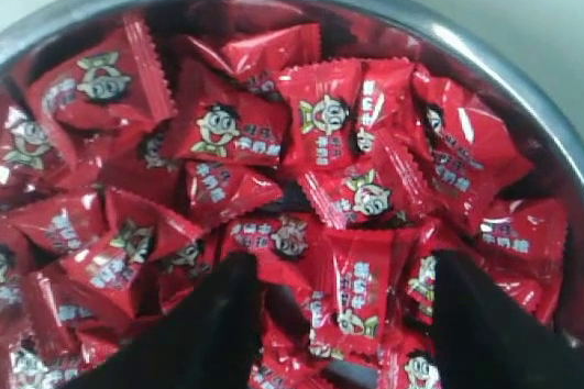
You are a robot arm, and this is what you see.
<question>Distance from the jaw tips to the red candy at x=319, y=91 along the approach axis? Reply in plain English.</question>
<answer>The forward distance from the fingertips along the tool axis to the red candy at x=319, y=91 is 62 millimeters.</answer>
<question>Aligning with the red candy at x=319, y=91. Lateral correction? Vertical correction? Reply in plain English.</question>
<answer>In the wrist camera view, aligning the jaws with the red candy at x=319, y=91 takes a move of 8 millimeters left and 29 millimeters up.</answer>
